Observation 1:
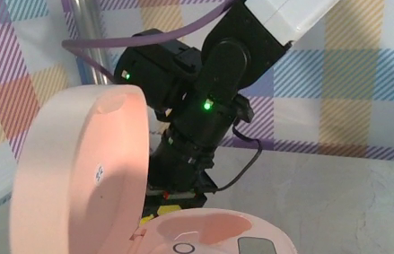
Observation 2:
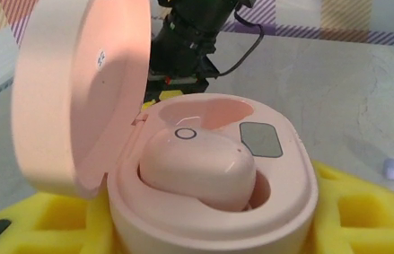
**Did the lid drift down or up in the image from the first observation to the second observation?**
Up

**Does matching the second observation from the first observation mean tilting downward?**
Yes

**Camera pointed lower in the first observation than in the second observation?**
No

